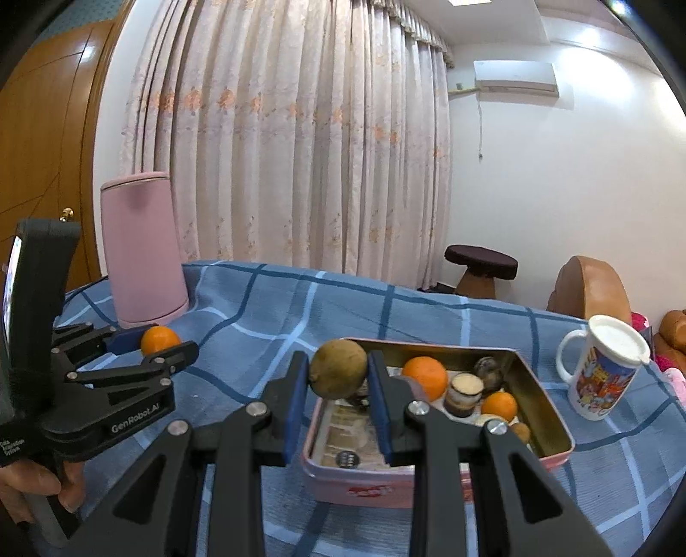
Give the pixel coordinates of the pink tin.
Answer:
(553, 424)

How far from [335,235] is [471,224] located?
5.143 feet

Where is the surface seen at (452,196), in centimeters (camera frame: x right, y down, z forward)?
(115.9, -95.9, 227.5)

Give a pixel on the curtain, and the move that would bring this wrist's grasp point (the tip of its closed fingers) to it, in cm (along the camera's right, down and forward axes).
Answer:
(300, 150), offset (-17.4, -76.3, 106.0)

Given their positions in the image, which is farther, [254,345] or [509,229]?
[509,229]

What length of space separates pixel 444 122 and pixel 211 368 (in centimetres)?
255.1

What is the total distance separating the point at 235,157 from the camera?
1007mm

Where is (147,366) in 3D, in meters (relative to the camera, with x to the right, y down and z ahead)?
(-0.112, 0.044, 0.124)

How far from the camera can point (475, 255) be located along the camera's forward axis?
178.3 cm

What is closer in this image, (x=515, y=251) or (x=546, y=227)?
(x=546, y=227)

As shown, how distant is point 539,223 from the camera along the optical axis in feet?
5.587

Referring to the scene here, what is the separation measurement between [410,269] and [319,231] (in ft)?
3.484

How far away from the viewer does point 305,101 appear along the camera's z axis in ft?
3.567

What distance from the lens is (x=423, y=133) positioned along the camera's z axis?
69.47 inches

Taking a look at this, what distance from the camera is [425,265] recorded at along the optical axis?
231.4 centimetres

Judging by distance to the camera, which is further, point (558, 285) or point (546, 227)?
point (546, 227)

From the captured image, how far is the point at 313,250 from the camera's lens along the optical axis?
1.474m

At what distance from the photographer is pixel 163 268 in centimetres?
32.9

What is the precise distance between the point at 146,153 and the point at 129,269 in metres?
0.755
